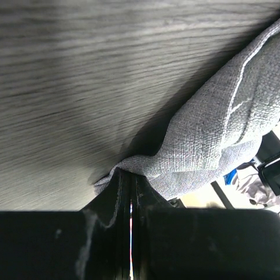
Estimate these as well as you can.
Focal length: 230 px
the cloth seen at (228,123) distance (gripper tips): 2.9 inches.
